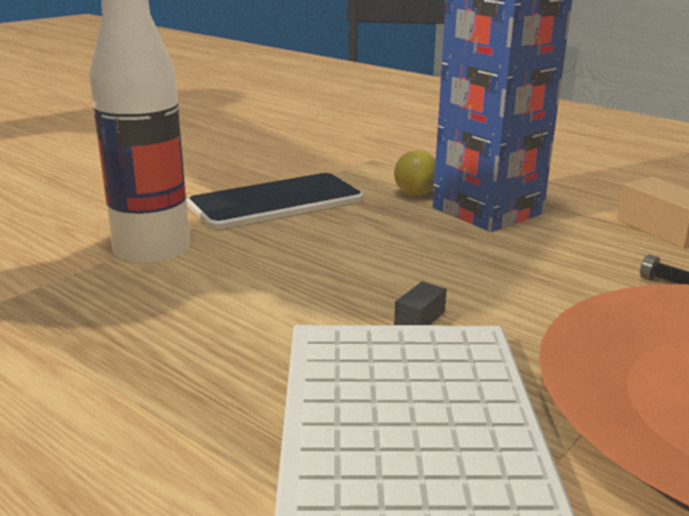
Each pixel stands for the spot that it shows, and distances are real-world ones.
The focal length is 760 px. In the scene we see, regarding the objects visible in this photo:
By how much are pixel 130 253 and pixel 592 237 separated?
1.224 feet

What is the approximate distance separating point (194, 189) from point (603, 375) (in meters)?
0.432

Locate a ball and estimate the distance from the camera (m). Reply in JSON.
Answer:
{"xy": [415, 173], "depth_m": 0.684}

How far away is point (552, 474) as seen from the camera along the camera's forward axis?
348mm

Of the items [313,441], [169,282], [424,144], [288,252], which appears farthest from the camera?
[424,144]

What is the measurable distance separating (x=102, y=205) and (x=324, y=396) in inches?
14.75

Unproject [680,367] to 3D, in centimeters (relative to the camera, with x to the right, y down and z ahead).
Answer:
(19.9, 6.5, 44.7)

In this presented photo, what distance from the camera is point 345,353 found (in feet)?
1.419

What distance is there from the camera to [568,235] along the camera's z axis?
0.630 metres

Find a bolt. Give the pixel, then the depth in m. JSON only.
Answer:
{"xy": [675, 274], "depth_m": 0.542}

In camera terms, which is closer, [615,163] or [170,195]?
[170,195]

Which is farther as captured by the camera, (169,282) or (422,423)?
(169,282)

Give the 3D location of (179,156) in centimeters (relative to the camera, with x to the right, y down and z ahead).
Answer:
(-12.3, -7.6, 56.6)

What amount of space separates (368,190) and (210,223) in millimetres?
166

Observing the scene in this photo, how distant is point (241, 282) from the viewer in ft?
1.800

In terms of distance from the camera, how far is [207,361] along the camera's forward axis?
1.490 ft

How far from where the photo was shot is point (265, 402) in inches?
16.45

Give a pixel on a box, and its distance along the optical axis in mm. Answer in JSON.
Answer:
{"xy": [669, 211], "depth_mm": 613}

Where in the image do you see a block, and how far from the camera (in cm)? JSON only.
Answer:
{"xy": [420, 305], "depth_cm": 48.3}

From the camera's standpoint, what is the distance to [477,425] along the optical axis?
0.378 meters

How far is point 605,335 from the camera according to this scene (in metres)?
0.465
